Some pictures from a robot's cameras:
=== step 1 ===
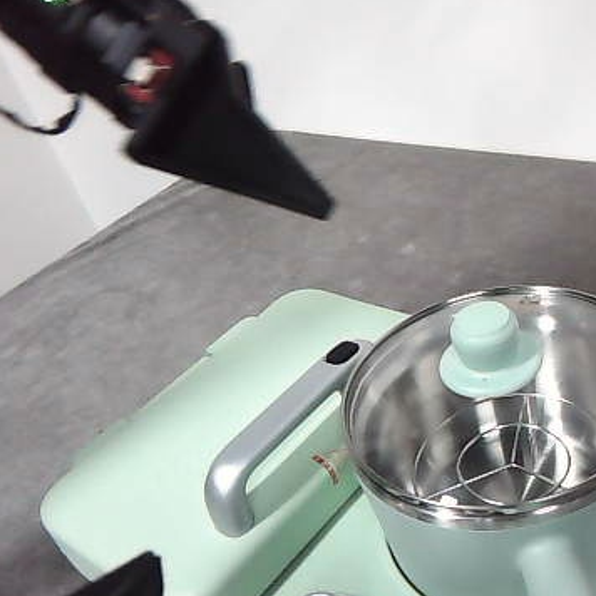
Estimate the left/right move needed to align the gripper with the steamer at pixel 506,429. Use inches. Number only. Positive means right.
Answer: +2.1
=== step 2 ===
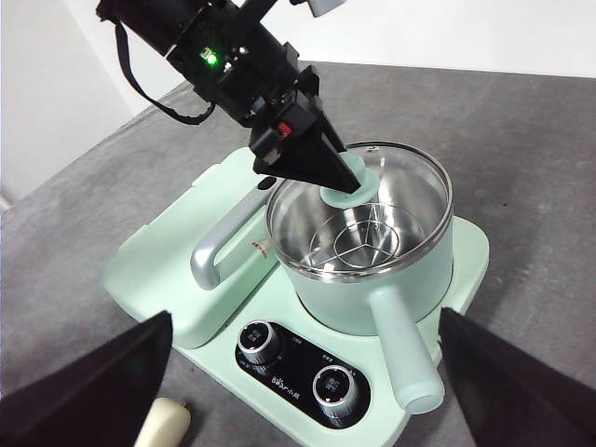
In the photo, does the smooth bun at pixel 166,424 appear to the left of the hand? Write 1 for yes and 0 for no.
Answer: 1
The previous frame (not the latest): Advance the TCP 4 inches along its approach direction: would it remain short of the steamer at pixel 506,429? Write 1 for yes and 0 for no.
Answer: 1
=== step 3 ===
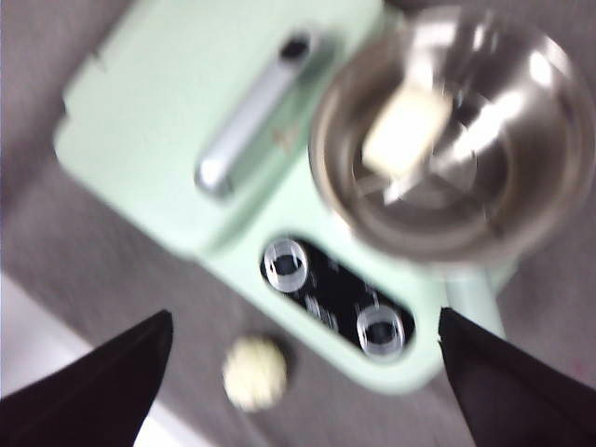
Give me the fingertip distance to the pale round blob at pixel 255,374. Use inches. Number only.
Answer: 10.0
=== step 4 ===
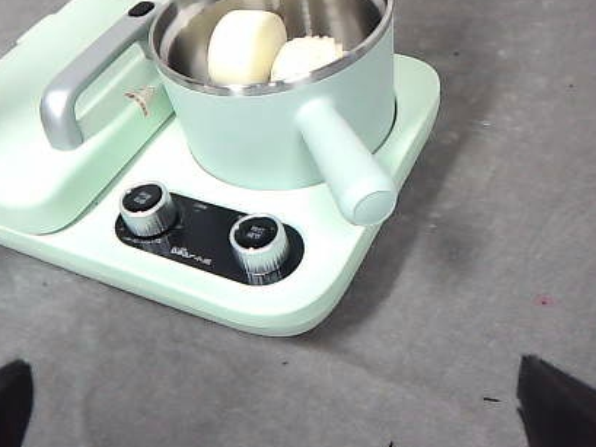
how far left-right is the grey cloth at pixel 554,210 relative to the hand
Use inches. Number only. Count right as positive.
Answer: +7.5
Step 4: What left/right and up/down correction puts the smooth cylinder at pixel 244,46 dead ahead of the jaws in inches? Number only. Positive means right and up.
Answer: -0.8, +0.9
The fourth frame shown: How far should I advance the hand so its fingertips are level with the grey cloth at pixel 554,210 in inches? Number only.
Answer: 12.5
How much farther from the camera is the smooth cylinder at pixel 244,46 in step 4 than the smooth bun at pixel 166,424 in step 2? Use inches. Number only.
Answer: 2.3
